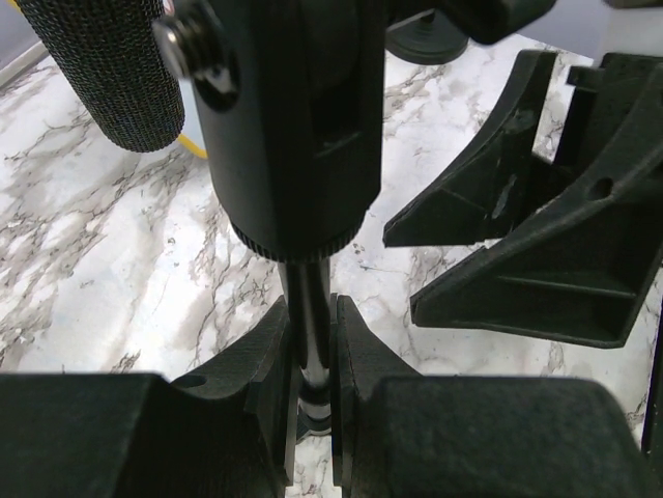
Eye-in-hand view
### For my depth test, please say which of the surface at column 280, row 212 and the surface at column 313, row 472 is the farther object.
surface at column 313, row 472

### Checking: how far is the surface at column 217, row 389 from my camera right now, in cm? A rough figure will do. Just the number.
7

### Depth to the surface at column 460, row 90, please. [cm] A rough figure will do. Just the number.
47

